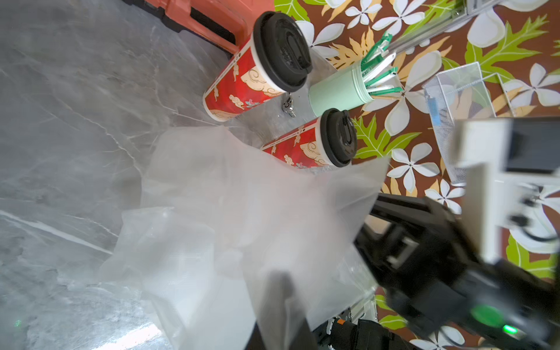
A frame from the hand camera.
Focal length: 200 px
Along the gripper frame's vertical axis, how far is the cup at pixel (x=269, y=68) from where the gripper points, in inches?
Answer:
Up by 3.4 inches.
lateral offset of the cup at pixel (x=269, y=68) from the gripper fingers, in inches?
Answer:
Left by 0.4 inches.
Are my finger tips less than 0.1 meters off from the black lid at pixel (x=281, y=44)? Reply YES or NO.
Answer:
NO.
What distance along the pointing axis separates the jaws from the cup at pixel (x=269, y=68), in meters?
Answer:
0.184 meters.
